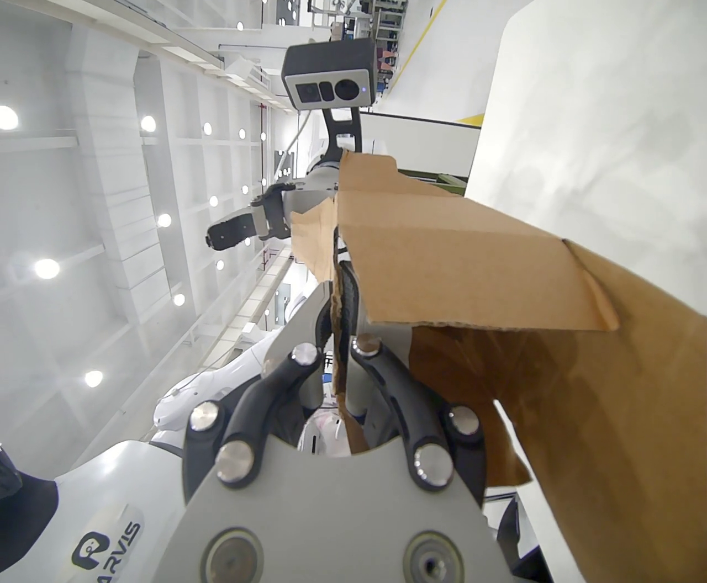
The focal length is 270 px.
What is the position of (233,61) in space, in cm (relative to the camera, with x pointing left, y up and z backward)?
(217.8, 434.5, -498.3)

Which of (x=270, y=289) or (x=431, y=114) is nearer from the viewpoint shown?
(x=431, y=114)

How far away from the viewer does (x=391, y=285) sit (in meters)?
0.073

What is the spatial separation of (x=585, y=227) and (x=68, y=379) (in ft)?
17.436

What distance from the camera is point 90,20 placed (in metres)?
2.669

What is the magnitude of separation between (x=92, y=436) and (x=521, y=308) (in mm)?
5741

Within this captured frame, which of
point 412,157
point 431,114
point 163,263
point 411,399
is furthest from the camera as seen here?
point 163,263

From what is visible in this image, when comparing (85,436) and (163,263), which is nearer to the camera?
(85,436)

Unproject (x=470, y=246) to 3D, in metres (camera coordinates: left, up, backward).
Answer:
(-0.042, 0.011, -0.086)

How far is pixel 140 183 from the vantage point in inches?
165.06

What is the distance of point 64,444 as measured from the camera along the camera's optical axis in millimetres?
3238

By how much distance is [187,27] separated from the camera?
411.3cm

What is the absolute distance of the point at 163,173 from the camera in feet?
14.946

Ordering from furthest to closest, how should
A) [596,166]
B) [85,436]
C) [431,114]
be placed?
1. [85,436]
2. [431,114]
3. [596,166]

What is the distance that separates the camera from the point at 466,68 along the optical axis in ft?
6.555

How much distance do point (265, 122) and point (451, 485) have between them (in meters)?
8.367

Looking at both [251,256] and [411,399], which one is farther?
[251,256]

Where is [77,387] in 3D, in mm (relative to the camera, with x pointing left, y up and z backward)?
(3788, -1546, -3481)

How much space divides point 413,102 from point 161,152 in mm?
4251

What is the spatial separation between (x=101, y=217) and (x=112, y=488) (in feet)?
16.251

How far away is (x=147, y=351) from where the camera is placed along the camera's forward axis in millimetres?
4538

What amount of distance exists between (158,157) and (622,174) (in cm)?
586.5

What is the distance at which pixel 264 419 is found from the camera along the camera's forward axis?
0.065 metres
